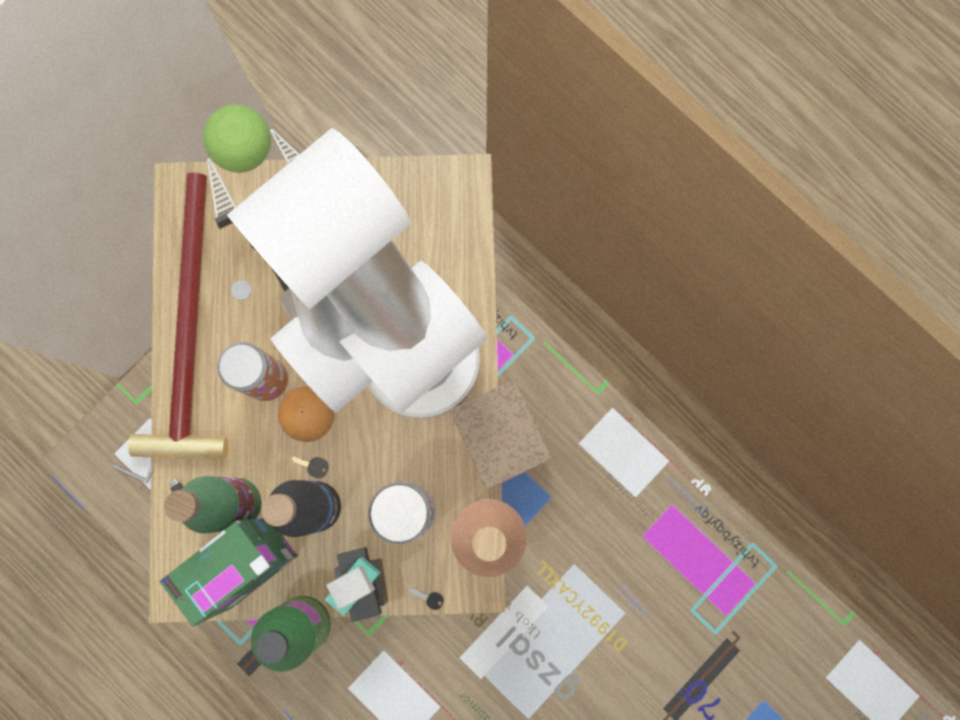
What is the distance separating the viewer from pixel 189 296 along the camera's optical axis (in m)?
1.228

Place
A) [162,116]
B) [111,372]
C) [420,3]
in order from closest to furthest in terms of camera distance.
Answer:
[162,116]
[111,372]
[420,3]

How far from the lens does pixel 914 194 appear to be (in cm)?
218.4

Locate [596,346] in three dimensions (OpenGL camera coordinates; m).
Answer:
(0.241, 0.028, -2.145)

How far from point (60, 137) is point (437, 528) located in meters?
0.696

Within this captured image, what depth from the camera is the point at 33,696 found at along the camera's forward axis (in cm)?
206.0

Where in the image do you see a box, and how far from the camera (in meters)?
[500, 434], 1.155 meters

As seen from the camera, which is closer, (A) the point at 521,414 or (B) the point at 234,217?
(B) the point at 234,217

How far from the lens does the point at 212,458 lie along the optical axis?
121.1 cm

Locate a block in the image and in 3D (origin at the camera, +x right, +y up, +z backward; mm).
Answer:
[350, 587], at (-134, -236, -1074)

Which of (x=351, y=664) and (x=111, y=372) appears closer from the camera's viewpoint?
(x=351, y=664)

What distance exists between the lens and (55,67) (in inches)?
47.85

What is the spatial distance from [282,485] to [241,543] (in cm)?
7.2

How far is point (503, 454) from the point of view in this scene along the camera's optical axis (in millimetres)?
1152

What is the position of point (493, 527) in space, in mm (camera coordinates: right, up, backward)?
(12, -149, -920)

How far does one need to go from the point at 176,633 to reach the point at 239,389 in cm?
115.1

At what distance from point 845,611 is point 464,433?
0.493m

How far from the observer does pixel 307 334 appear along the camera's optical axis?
102.1 centimetres

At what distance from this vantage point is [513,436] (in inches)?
45.45
